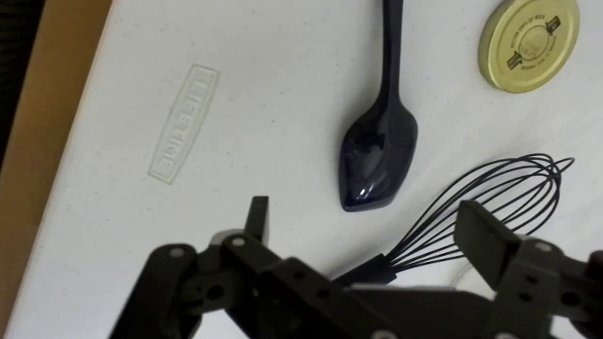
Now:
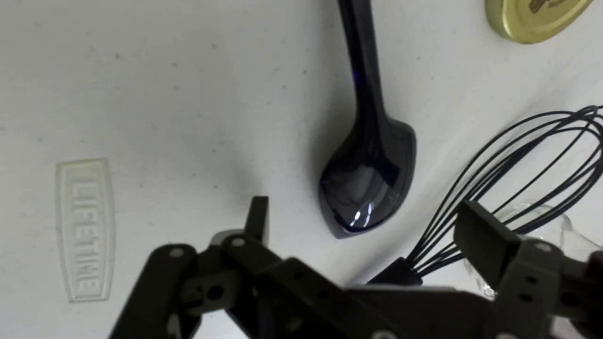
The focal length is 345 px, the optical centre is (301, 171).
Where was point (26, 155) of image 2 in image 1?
[180, 51]
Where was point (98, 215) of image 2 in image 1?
[197, 111]
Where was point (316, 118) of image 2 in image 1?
[351, 96]
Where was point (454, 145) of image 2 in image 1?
[446, 161]
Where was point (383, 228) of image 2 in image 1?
[379, 218]
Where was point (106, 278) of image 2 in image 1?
[178, 165]
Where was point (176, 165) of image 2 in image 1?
[255, 94]
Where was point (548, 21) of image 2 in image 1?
[520, 78]
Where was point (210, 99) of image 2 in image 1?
[291, 56]
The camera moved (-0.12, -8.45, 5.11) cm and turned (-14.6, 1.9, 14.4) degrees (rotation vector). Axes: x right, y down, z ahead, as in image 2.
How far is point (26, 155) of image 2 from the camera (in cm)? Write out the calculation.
Match in image 1: (180, 51)
Lens distortion: small
Corrected for the turn = (180, 51) rotated by (14.6, -1.9, -14.4) degrees = (110, -19)
Disparity in y = -19 - 155 = -174 px
Pixels from centre = -19 - 171 = -190 px
Depth = (focal length * move down - pixels from centre * move ahead) / disparity = (345 * (-8.45) - (-190) * 5.11) / (-174) = (-2915.25 - (-970.9)) / (-174) = -1944.35 / (-174) = 11.2 cm
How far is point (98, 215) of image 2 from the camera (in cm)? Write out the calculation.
Match in image 1: (197, 111)
Lens distortion: small
Corrected for the turn = (197, 111) rotated by (14.6, -1.9, -14.4) degrees = (152, 47)
Disparity in y = 47 - 215 = -168 px
Pixels from centre = 47 - 171 = -124 px
Depth = (focal length * move down - pixels from centre * move ahead) / disparity = (345 * (-8.45) - (-124) * 5.11) / (-168) = (-2915.25 - (-633.64)) / (-168) = -2281.61 / (-168) = 13.6 cm
